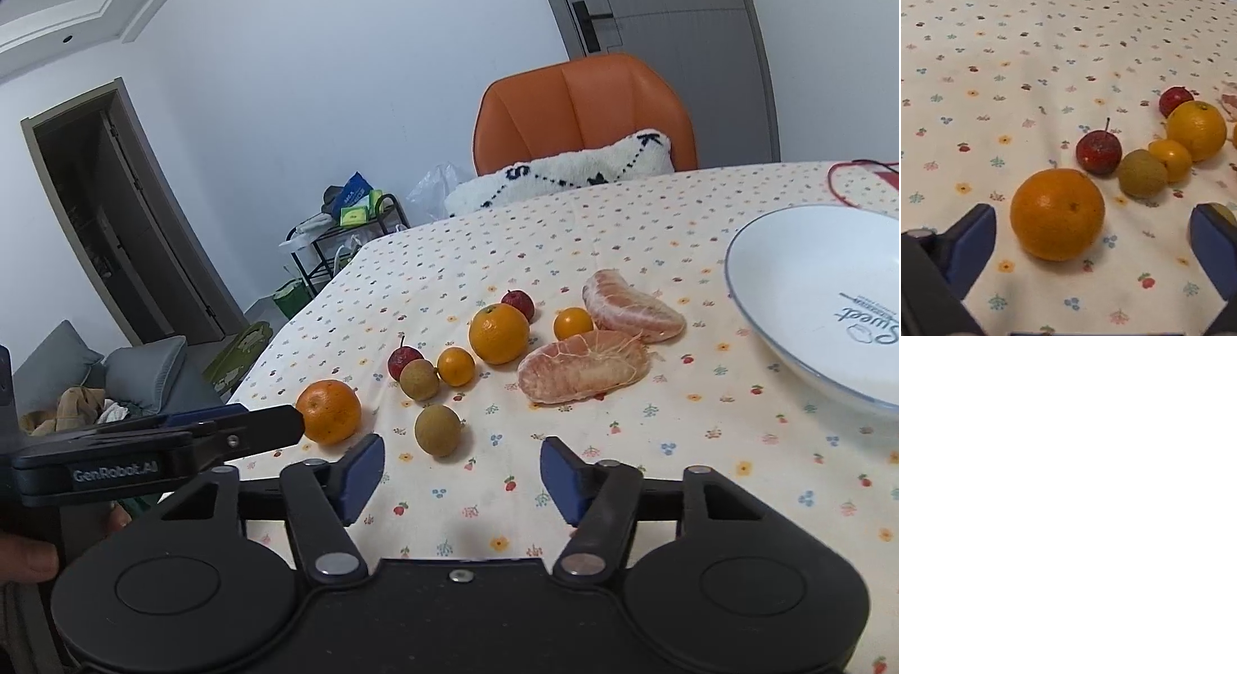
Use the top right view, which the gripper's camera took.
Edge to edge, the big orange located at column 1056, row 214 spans four centimetres.
